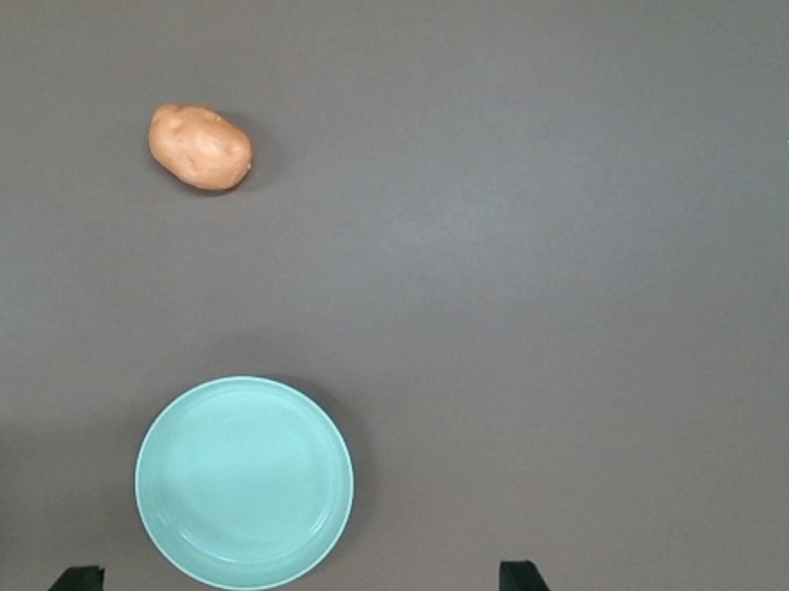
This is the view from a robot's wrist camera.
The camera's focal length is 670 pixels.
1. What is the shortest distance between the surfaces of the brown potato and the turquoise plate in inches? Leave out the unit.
6.6
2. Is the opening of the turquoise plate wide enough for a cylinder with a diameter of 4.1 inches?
Yes.
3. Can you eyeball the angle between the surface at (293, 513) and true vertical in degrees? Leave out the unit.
88
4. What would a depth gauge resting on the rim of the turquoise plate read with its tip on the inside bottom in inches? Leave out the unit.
0.7
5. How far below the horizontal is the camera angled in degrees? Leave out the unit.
86
